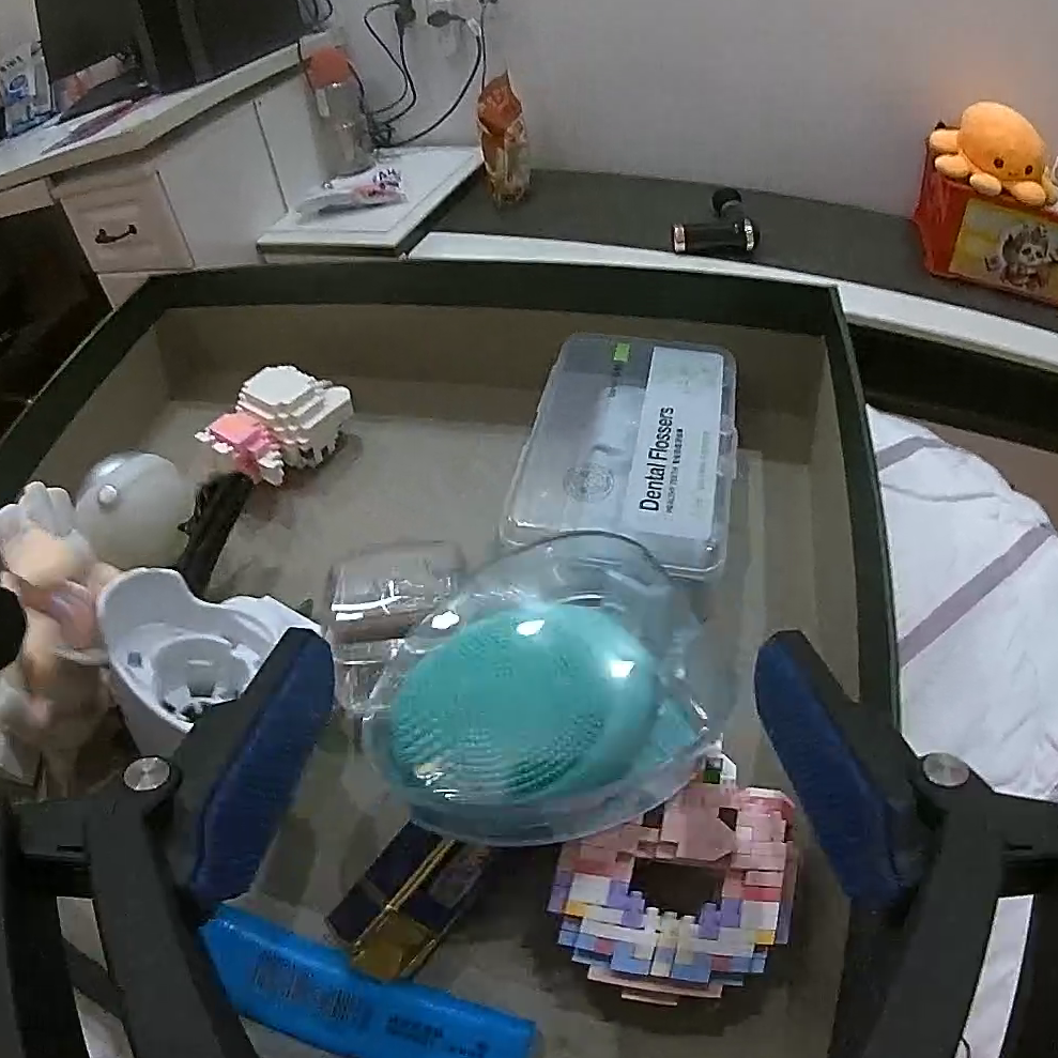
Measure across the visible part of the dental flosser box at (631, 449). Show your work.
Actual size ≈ 6.0 cm
Endpoints: (529, 433), (736, 467)
Size in the image = √((736 − 529)² + (467 − 433)²) = 210 px
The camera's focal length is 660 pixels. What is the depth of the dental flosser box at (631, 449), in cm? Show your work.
Depth = focal length × actual size ÷ size in the image = 660 × 6.0 ÷ 210 = 18.9 cm
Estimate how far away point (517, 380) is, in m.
0.235
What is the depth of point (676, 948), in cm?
10.3
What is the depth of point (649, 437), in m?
0.182
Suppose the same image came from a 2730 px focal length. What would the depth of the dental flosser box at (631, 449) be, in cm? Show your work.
Depth = focal length × actual size ÷ size in the image = 2730 × 6.0 ÷ 210 = 78.0 cm
